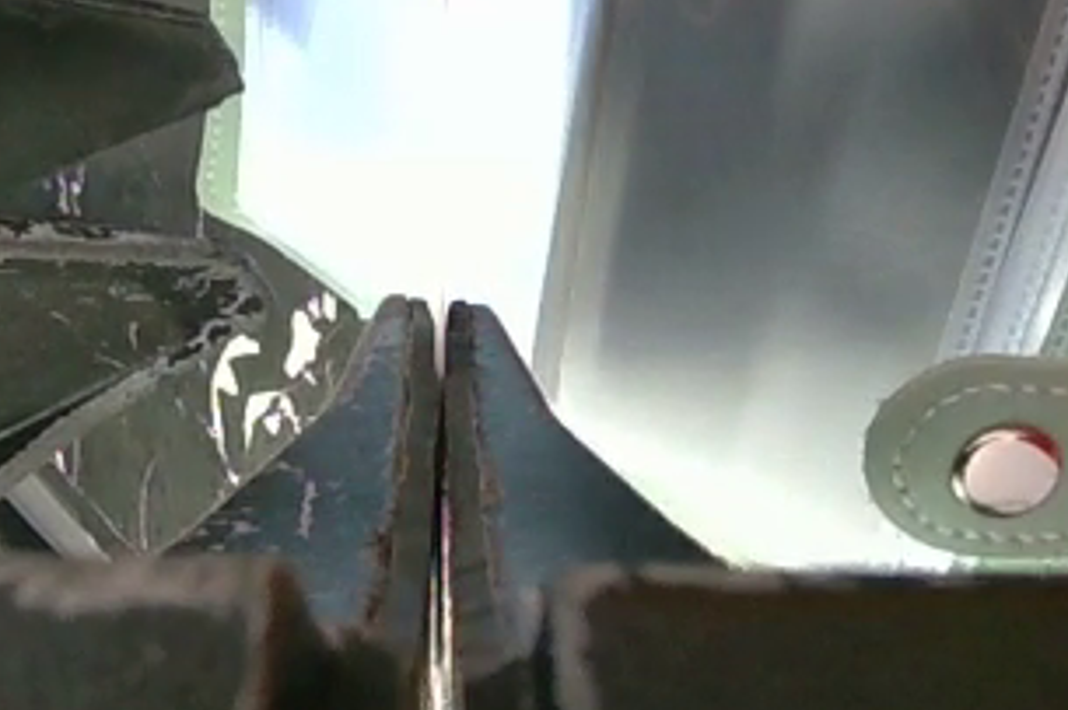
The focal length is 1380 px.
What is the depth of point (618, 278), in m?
0.19
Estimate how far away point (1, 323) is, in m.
0.17
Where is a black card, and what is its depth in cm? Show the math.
Pixel: (824, 8)
Edges: (587, 90), (998, 158)
Apparent size = sqrt((998 - 587)^2 + (158 - 90)^2) = 417 px
Physical size ≈ 5.3 cm
Depth = focal length * physical size / apparent size = 1380 * 5.3 / 417 = 17.5 cm
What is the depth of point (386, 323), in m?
0.14
